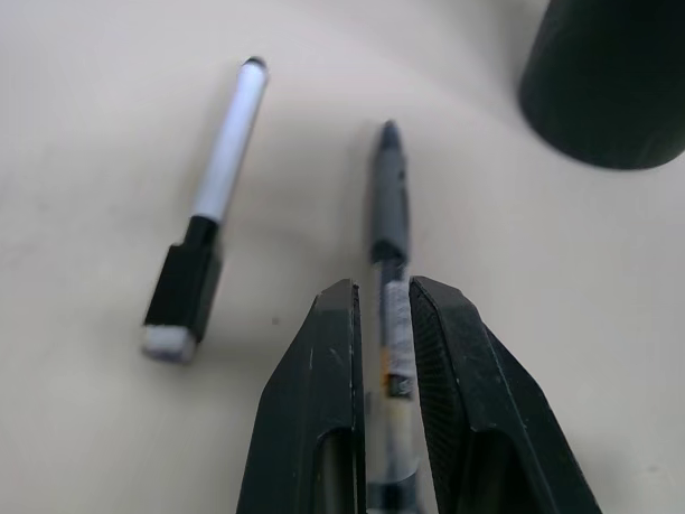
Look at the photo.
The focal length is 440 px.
what is distance of the dark pen at <390, 207> to the camera
Measure in centimetres. Reply in plain English. Roughly 12.2cm.
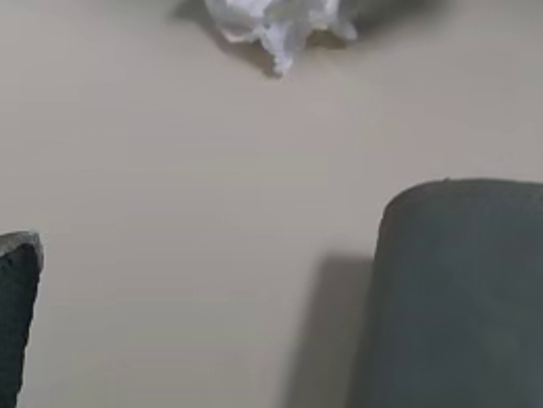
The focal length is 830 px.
what is distance of the surface at <256, 277> to the camera
Measure in centimetres. Reply in plain English. Roughly 22.3cm.
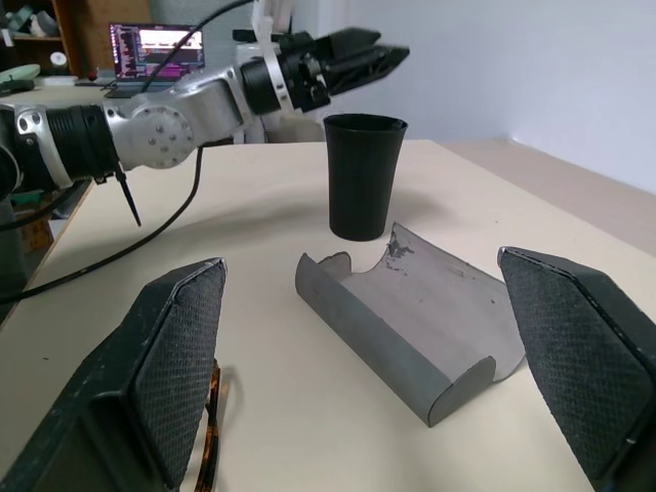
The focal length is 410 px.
what is distance of the surface at <509, 152> to the camera
Measure in centimetres. Reply in plain English. Roughly 78.5cm.
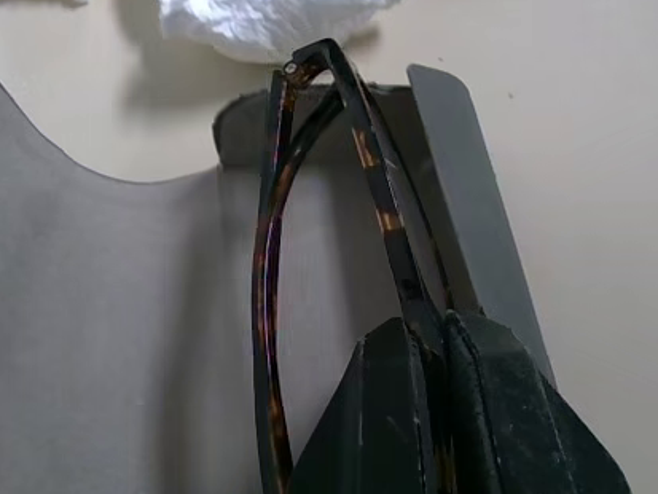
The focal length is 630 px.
what is distance of the surface at <274, 290> to the camera
Measure in centimetres. Reply in plain English. Roughly 12.3cm.
